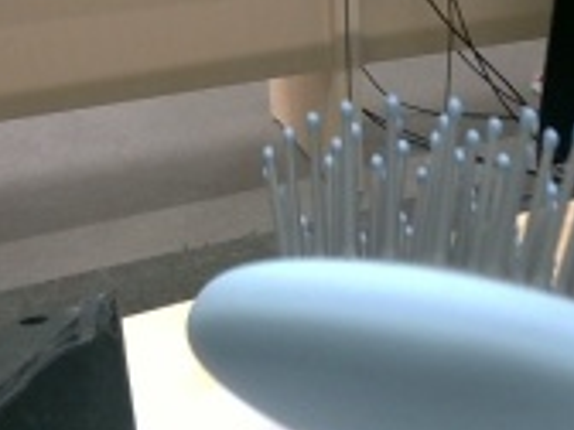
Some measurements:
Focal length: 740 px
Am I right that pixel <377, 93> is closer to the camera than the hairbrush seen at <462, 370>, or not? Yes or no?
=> no
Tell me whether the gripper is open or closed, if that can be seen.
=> It's not clear from this view whether the gripper is open or closed.
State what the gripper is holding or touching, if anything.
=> No clear contact between the gripper and any object can be seen in this view.
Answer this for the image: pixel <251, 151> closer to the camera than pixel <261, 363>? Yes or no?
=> no
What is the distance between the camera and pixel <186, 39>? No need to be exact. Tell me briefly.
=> 1.6m or so.
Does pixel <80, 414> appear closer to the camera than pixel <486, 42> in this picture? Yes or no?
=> yes
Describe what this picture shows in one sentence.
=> A close-up of a light blue hairbrush with its bristles pointing up, with a dark object at the lower left and thin dark wires in the background.
